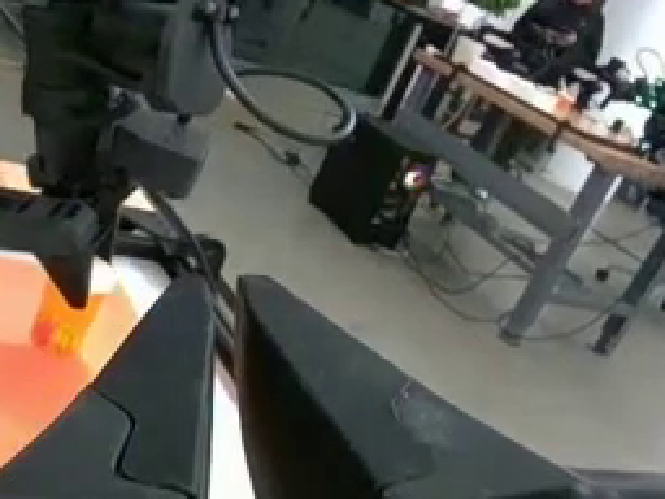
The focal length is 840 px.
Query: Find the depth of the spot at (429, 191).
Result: Approximately 12.4 feet.
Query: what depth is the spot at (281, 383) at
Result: Approximately 0.3 feet.
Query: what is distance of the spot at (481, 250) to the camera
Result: Approximately 13.0 feet.
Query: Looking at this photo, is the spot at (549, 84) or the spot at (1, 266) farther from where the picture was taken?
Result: The spot at (549, 84).
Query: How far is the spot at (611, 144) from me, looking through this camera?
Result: Approximately 11.4 feet.
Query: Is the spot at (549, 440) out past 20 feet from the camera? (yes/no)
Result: No.
